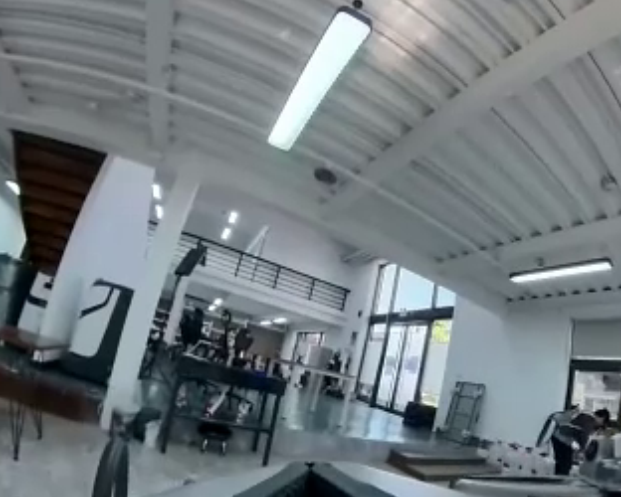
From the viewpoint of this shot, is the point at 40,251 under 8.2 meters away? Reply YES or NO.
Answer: YES.
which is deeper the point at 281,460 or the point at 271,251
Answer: point at 271,251
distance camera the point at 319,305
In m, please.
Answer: 5.27
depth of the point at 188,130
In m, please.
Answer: 2.88
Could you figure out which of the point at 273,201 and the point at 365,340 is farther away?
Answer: point at 365,340
